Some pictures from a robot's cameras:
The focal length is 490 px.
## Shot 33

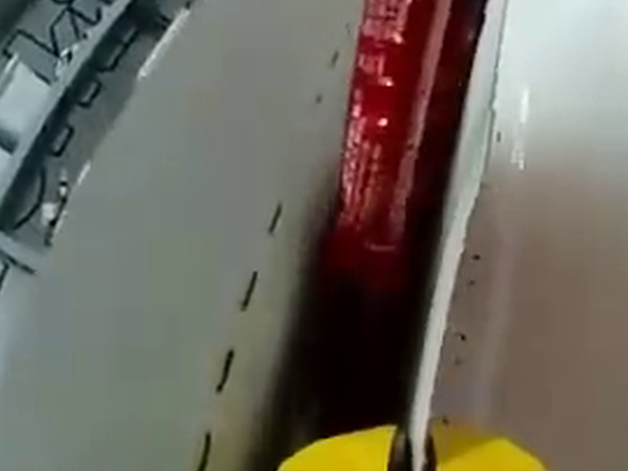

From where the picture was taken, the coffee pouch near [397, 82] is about 4.6 in away.
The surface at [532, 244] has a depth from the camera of 8.5 in.
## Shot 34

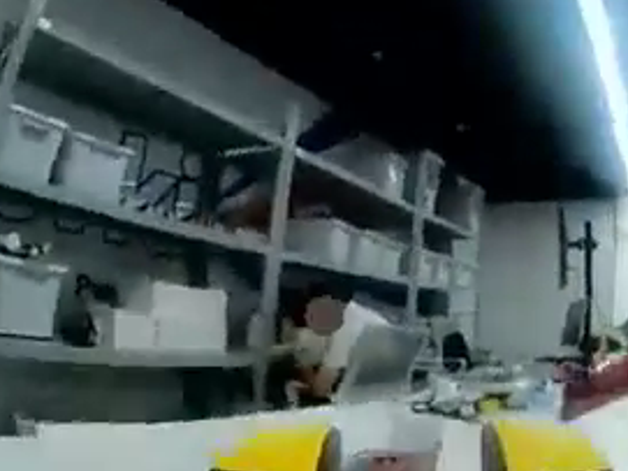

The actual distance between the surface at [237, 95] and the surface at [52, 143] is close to 62.8 in.
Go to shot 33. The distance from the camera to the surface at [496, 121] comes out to 10.9 in.
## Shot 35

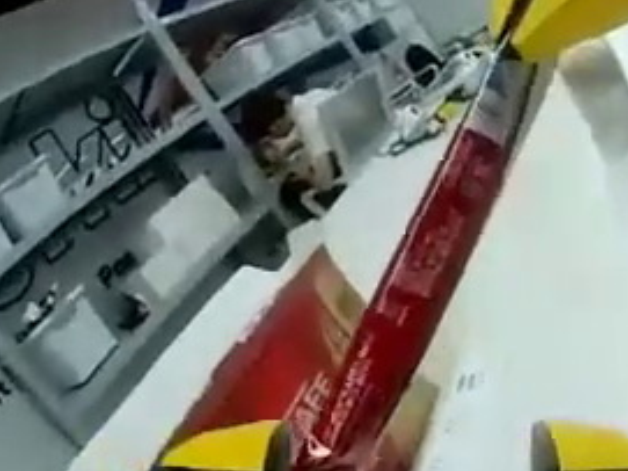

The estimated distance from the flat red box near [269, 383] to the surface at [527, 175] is 19.1 in.
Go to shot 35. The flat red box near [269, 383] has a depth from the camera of 11.6 in.
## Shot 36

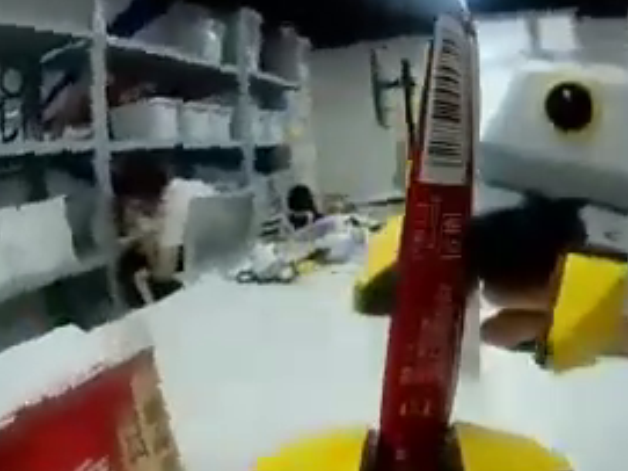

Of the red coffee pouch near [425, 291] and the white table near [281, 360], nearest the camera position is the red coffee pouch.
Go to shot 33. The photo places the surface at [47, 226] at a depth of 63.1 in.
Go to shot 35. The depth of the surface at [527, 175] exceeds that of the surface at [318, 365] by 11.6 in.
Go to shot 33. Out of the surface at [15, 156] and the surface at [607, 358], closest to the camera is the surface at [607, 358].
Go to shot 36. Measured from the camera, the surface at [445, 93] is 3.9 in away.
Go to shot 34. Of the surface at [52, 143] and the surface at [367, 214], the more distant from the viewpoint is the surface at [367, 214].
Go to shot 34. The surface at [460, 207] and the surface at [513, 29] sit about 93.6 in from each other.
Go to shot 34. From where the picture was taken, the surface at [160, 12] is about 98.4 in away.
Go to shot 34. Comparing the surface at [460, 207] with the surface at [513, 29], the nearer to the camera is the surface at [513, 29].
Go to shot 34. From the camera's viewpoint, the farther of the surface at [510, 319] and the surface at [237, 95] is the surface at [510, 319].
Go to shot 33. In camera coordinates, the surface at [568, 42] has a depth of 9.8 in.
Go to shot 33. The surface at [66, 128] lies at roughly 83.9 in from the camera.
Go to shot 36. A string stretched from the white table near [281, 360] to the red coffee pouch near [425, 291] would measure 25.5 in.
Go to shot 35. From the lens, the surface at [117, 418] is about 11.3 in away.
